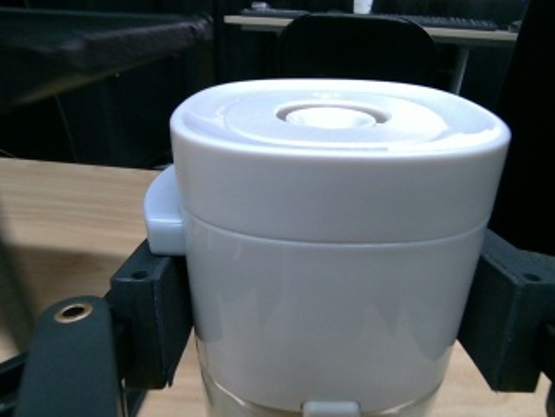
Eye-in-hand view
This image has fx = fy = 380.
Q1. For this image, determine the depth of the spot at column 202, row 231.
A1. 66 millimeters

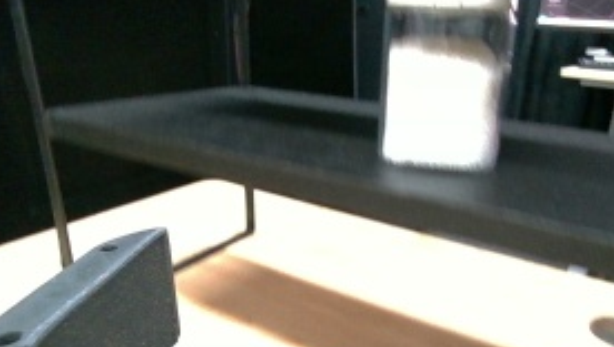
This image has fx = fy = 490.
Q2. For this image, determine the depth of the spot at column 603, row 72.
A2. 1277 millimeters

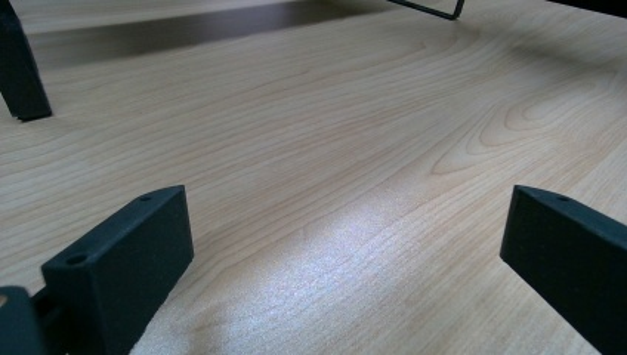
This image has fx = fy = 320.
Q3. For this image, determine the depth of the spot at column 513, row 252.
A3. 92 millimeters

